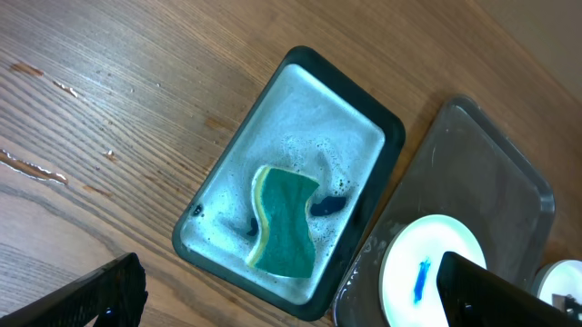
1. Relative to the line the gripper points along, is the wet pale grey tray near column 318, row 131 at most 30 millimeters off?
Nope.
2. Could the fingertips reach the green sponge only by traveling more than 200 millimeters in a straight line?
Yep.
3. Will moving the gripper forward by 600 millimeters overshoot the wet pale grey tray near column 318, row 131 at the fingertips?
Yep.
